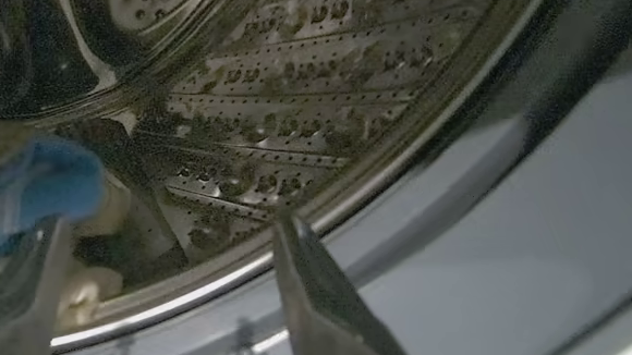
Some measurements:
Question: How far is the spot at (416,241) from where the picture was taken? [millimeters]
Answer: About 185 millimeters.

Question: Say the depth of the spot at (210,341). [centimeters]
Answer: Roughly 20.1 centimeters.

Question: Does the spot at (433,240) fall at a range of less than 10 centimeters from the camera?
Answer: nope

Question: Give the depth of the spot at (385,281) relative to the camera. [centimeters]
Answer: 18.4 centimeters, roughly.

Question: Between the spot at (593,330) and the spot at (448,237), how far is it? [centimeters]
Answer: They're about 4.2 centimeters apart.

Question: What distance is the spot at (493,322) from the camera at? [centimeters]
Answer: Looks like 16.7 centimeters.

